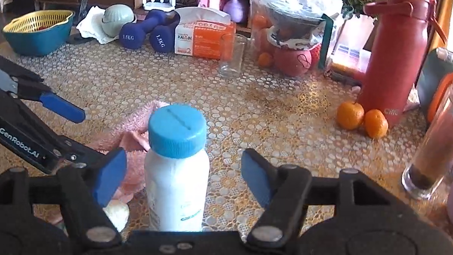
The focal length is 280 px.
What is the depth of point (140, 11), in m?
2.000
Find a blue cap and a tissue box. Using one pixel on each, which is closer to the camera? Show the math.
Blue cap: at (177, 127), depth ≈ 15.3 cm
Tissue box: at (198, 38), depth ≈ 61.2 cm
Comparison: 15.3 < 61.2
Closer to the camera: blue cap
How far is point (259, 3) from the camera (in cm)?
51.6
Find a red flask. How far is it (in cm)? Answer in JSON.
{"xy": [404, 17], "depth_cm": 34.1}
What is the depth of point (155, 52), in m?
0.658
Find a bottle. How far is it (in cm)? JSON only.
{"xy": [177, 161], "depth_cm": 15.6}
